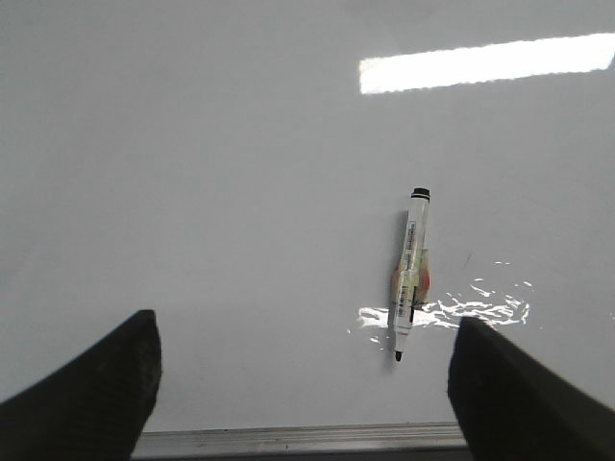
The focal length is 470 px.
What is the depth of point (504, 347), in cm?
9.7
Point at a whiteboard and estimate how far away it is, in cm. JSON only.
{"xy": [204, 172], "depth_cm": 42.3}
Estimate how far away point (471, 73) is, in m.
0.437
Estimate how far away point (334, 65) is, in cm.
44.2
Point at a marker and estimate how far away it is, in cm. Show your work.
Position in the image: (406, 288)
Edges: (397, 360), (418, 188)
Span in the image = √((418 - 397)² + (360 - 188)²) = 173 px
Physical span ≈ 13.6 cm
Depth = focal length · physical span / span in the image = 470 · 13.6 / 173 = 36.9 cm
